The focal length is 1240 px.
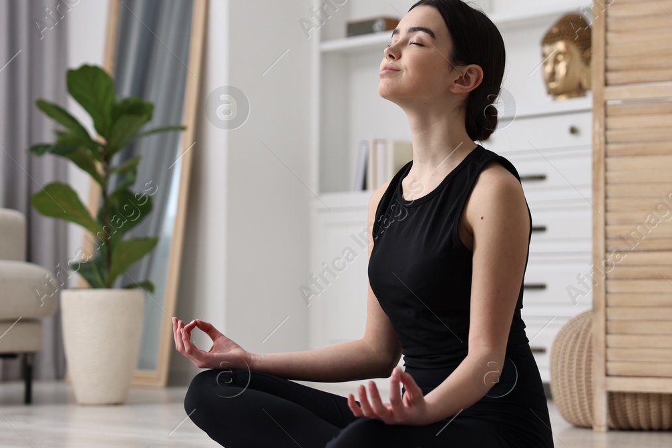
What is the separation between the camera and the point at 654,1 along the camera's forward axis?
3533mm

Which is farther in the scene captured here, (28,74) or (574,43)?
(28,74)

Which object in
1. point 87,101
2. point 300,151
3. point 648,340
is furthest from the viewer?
point 300,151

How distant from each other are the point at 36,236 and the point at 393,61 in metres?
4.23

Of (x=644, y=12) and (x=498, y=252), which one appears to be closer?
(x=498, y=252)

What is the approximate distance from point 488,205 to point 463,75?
237 millimetres

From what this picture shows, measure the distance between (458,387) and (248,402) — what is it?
0.42 m

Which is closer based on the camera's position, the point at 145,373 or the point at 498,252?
the point at 498,252

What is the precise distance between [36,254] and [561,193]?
2.66m

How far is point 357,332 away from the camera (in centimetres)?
514

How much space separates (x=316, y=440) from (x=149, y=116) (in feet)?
9.66

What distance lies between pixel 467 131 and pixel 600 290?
167 centimetres

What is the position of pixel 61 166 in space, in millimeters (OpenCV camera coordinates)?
(-1332, -278, 6029)

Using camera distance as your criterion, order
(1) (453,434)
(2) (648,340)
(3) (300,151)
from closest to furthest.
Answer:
(1) (453,434) → (2) (648,340) → (3) (300,151)

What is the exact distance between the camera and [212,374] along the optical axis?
2052 millimetres

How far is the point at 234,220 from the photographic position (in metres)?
5.31

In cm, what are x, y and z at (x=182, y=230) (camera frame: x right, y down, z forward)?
(-66, 3, 535)

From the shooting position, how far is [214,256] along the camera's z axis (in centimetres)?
533

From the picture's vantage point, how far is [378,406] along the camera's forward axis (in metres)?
1.61

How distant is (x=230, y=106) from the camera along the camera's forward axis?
5.29 metres

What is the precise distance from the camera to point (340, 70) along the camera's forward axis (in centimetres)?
570

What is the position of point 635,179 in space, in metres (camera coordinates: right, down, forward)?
(0.86, -0.13, 3.53)

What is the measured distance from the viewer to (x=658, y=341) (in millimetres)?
3464
